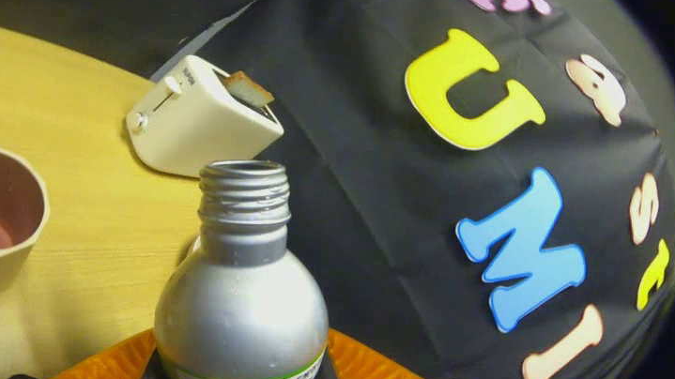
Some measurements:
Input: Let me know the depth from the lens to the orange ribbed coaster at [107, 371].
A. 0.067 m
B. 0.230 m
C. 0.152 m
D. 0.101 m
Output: A.
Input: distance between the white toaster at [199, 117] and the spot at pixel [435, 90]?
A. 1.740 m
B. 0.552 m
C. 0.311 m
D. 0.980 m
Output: B.
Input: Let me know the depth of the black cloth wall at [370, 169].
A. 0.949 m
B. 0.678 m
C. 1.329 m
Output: B.
